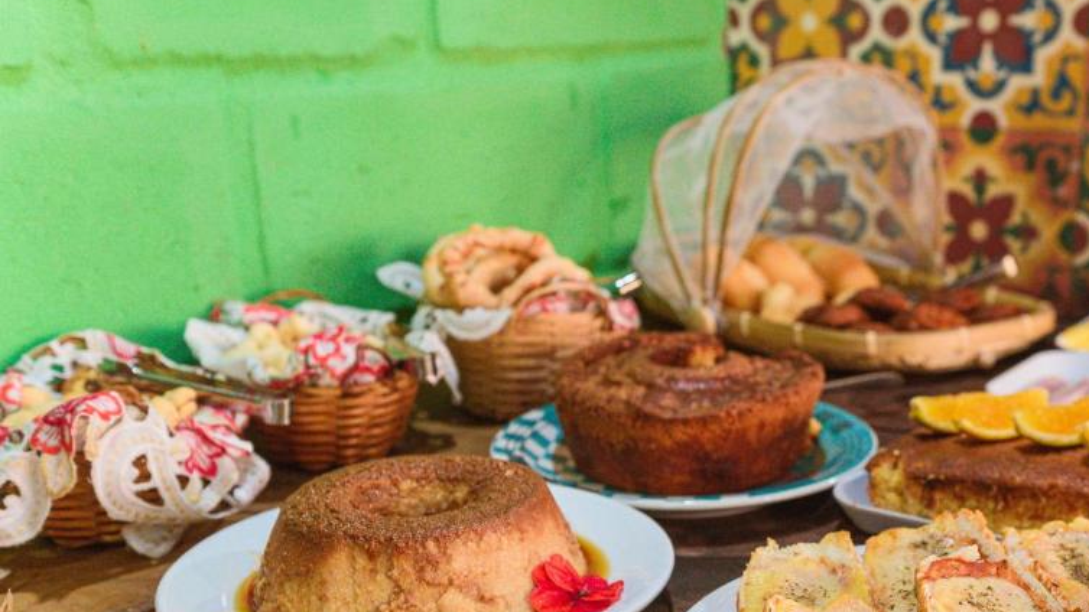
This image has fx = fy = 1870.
[INFO] the blue patterned plate at (x=802, y=481) actual length (centimeters): 25
[INFO] which farther the wicker basket at (x=901, y=342) vs the blue patterned plate at (x=802, y=481): wicker basket
[INFO] straight-line distance the wicker basket at (x=901, y=342) to the blue patterned plate at (x=802, y=481) (centimeters): 31
